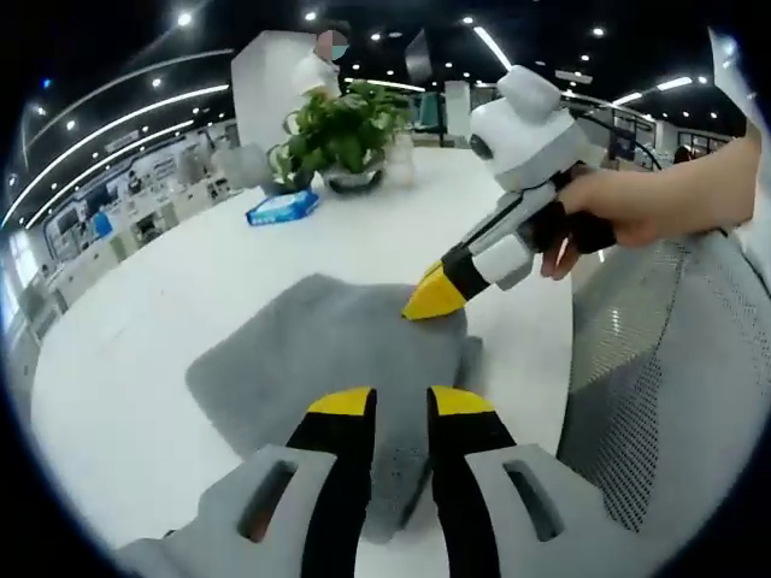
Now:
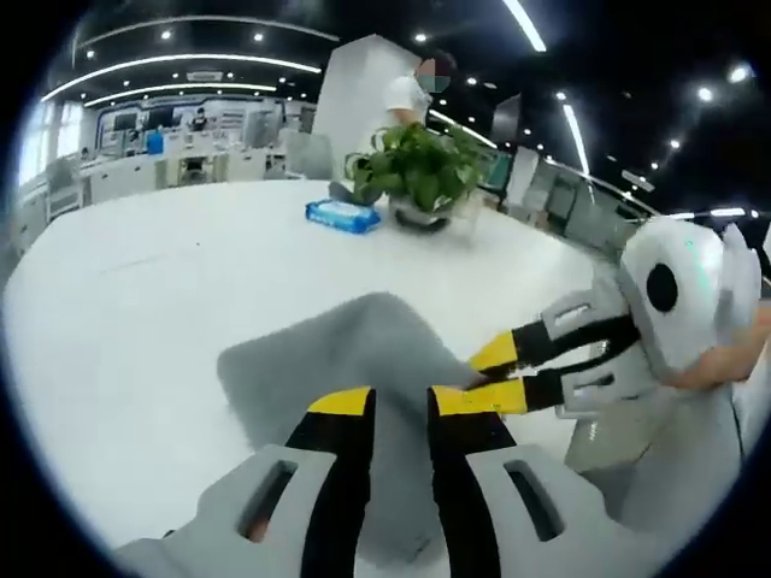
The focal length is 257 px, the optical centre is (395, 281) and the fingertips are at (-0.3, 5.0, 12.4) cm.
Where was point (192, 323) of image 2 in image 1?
[170, 361]
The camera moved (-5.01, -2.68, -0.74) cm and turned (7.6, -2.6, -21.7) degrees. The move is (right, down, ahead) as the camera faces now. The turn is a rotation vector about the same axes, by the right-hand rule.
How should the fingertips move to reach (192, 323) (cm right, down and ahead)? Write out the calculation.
Same point in image 1: (170, 361)
Lens distortion: too large to triangulate
Depth ≈ 22.0 cm
Right of the camera ≈ -23.2 cm
Down from the camera ≈ 4.8 cm
Offset = (right, down, depth) - fingertips = (-23.2, 4.8, 22.0) - (-0.3, 5.0, 12.4) = (-22.9, -0.2, 9.6) cm
Would the fingertips close on that exact spot? no
